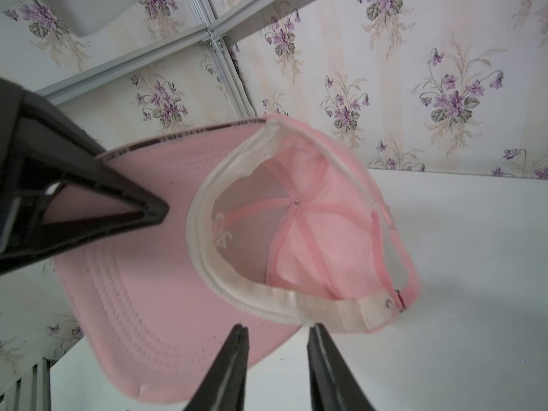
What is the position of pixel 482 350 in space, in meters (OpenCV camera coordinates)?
(0.218, 0.141, 0.242)

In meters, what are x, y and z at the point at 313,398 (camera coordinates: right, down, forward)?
(0.013, 0.059, 0.076)

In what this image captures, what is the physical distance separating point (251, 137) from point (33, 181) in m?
0.111

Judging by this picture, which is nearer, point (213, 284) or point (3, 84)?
point (3, 84)

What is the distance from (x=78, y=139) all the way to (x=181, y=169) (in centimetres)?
5.0

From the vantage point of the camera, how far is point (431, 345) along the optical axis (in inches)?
10.27

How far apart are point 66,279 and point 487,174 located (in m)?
0.605

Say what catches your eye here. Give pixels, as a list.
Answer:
- pink baseball cap (316,241)

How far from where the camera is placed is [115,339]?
151 millimetres

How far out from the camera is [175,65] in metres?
0.594

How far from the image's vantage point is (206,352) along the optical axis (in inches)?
6.67

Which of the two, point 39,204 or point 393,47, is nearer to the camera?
point 39,204

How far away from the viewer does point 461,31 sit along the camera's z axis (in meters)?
0.353

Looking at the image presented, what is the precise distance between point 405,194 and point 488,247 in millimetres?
154

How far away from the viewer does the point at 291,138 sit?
0.175 m

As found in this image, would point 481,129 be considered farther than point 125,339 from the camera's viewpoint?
Yes

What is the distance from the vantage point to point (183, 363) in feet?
0.536

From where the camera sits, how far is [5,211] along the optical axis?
0.087m
